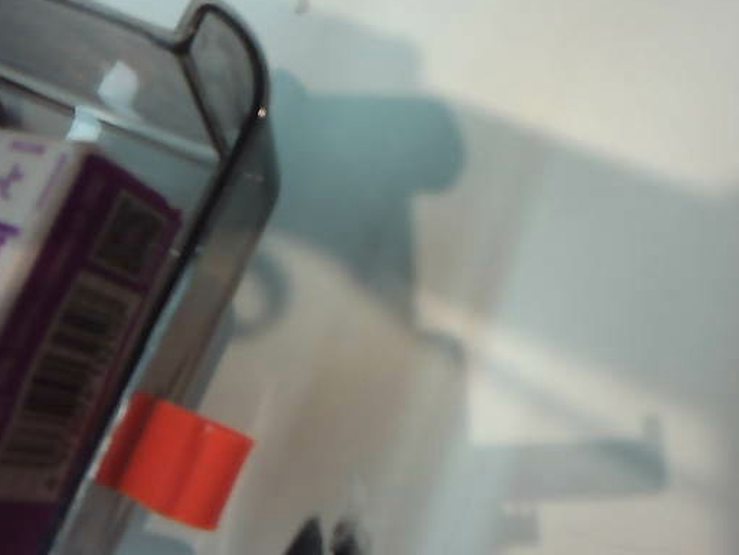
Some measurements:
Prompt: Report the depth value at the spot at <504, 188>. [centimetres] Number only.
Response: 19.7

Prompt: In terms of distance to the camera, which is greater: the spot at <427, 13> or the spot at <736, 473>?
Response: spot at <427, 13>

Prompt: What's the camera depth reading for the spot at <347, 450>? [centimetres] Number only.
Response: 17.9

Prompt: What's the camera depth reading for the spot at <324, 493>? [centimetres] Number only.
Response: 17.7

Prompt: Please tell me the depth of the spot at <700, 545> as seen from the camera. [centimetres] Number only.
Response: 17.7

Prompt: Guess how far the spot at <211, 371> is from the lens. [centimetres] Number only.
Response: 18.2

